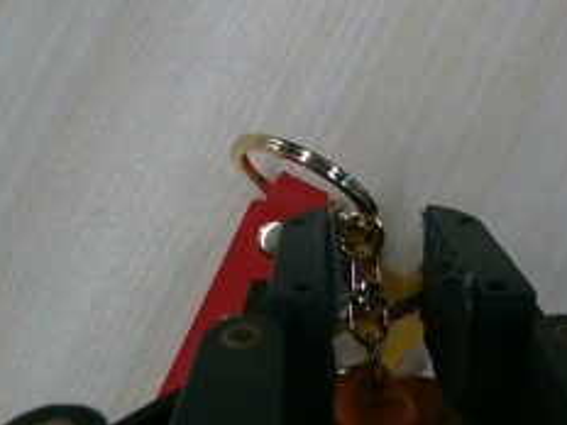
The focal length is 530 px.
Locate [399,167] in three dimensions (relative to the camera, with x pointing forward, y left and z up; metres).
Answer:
(0.115, -0.026, 0.010)

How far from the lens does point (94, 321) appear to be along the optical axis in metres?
0.12

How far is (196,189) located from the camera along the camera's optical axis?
11.8 cm

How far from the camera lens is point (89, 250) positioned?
0.12 meters

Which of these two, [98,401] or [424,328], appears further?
[98,401]

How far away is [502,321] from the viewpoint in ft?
0.22

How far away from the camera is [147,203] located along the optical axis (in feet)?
0.39

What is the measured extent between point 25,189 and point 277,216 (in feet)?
0.18

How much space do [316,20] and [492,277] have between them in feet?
0.23

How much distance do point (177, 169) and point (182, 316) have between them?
32mm

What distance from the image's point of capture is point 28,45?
119 mm

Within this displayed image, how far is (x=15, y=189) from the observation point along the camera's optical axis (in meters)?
0.12

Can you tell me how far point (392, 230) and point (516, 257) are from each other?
0.094 feet

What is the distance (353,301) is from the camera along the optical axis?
86mm

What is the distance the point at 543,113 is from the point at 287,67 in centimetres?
5.8

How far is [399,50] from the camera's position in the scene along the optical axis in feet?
0.38

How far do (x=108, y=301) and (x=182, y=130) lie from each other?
0.04 metres

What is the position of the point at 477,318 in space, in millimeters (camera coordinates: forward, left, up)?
(67, -25, -14)

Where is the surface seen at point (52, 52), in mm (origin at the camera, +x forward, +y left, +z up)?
(119, 49, 34)

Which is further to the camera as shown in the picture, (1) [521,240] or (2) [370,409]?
(1) [521,240]

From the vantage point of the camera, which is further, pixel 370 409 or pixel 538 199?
pixel 538 199
